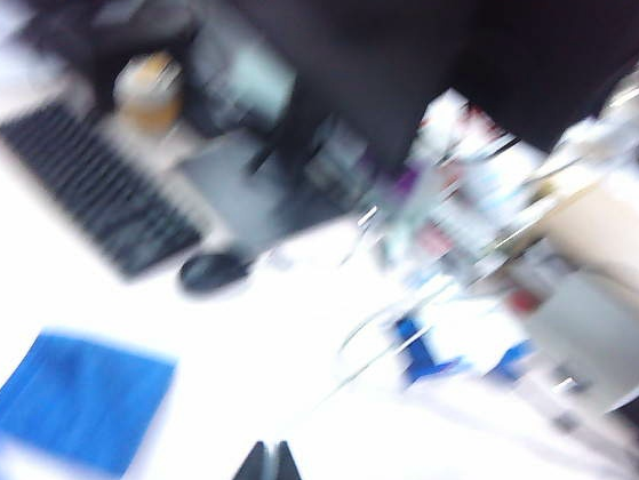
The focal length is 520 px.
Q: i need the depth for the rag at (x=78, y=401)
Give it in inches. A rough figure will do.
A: About 21 in.
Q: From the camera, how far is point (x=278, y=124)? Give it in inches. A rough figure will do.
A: About 35 in.
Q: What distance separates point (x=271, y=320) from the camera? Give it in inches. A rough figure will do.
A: About 27 in.
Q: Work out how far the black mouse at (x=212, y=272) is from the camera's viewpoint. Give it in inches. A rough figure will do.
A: About 27 in.
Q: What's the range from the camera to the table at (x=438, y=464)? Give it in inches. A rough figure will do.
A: About 24 in.
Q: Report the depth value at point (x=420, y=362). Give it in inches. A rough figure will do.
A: About 26 in.
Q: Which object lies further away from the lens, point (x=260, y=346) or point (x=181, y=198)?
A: Point (x=181, y=198).
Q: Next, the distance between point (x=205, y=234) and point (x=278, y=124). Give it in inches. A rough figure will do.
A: About 10 in.
